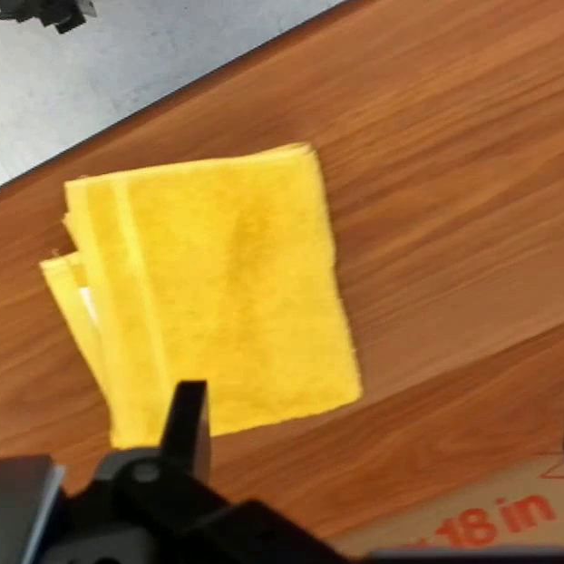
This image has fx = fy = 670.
Measured from the camera, the towel seen at (231,290) is 0.41 metres away.
A straight line from the desk seen at (512,199) to the towel seen at (231,290) would be 0.19 metres long.
The desk seen at (512,199) is at a depth of 0.42 metres.
The real width of the towel seen at (231,290) is roughly 0.17 metres.
